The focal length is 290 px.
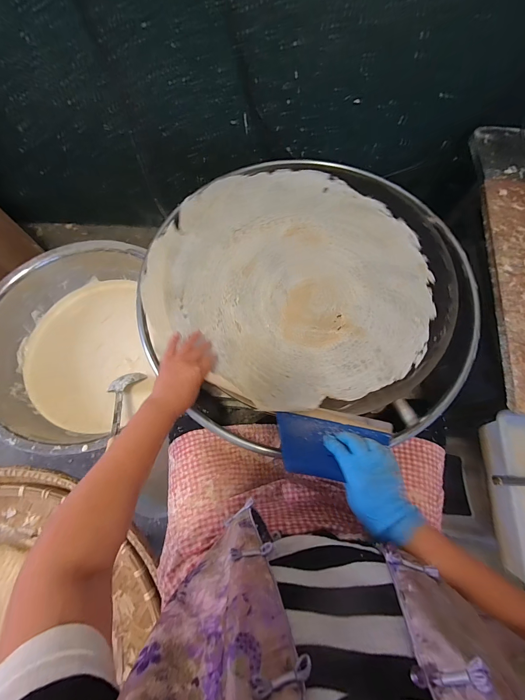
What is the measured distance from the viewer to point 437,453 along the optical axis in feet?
1.84

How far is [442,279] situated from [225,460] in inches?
21.77

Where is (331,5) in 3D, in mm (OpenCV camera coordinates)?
(153, -761, 645)

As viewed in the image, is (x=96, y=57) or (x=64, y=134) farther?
(x=64, y=134)

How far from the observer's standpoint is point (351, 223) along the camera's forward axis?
633 millimetres

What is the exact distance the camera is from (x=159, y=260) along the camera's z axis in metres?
0.59

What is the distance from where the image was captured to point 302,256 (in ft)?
1.97

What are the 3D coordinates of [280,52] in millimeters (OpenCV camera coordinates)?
(45, -733, 719)

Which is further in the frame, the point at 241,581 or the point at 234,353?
the point at 234,353

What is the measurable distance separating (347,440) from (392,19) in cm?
93.6

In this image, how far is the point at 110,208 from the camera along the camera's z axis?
1156mm

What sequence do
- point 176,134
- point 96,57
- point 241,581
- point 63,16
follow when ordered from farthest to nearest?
point 176,134 > point 96,57 > point 63,16 > point 241,581

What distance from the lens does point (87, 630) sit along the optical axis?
231mm

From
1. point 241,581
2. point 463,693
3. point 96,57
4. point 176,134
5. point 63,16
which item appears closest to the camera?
point 463,693

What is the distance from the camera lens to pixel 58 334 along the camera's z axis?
0.82m

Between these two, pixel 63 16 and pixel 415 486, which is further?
pixel 63 16

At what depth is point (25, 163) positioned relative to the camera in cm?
101.3

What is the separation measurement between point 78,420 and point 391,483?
0.76 m

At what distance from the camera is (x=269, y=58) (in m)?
0.73

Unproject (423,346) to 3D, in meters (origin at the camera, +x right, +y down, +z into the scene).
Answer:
(0.290, -0.007, 0.527)

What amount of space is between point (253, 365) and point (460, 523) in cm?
70.4

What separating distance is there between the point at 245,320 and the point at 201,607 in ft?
1.35

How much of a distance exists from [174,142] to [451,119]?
85.0 cm
